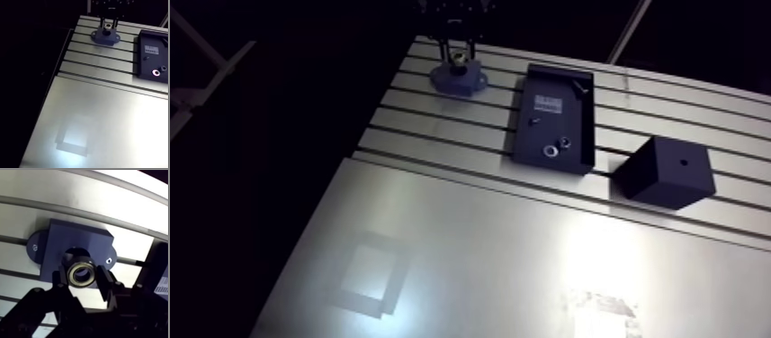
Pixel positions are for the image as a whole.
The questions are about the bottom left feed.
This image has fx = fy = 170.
### How far does the spot at pixel (x=38, y=202) lie from the point of view of this shot?
About 19.4 cm from the camera.

### Depth to the spot at pixel (x=31, y=249), please.
The depth is 20.1 cm.

### What's the length of the vector from the spot at pixel (x=31, y=249) to the spot at pixel (x=30, y=237)?
Estimated: 1.5 cm.

### ok so the spot at pixel (x=9, y=297) and the spot at pixel (x=82, y=180), which one is further away from the camera in this shot
the spot at pixel (x=9, y=297)

